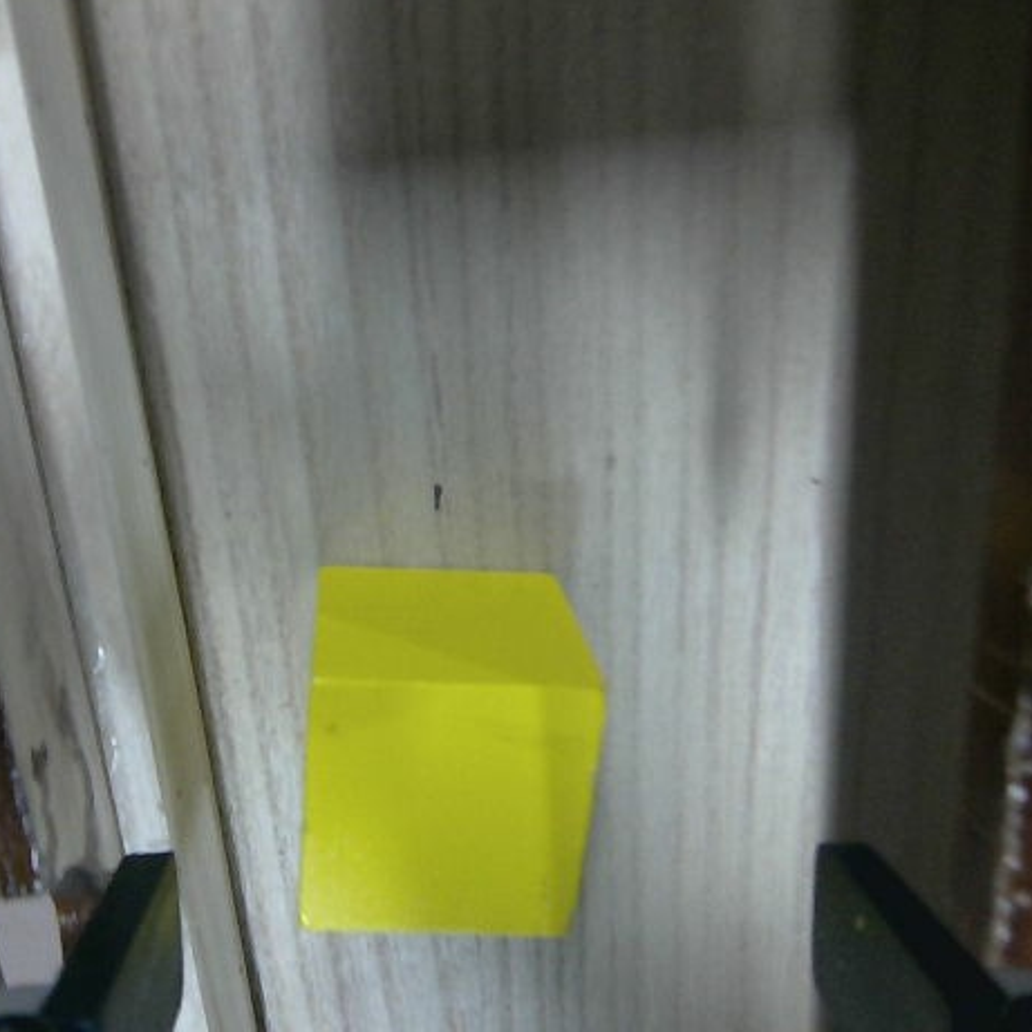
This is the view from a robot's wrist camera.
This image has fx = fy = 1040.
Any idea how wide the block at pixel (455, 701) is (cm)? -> 4.8 cm
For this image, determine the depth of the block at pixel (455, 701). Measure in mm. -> 170 mm
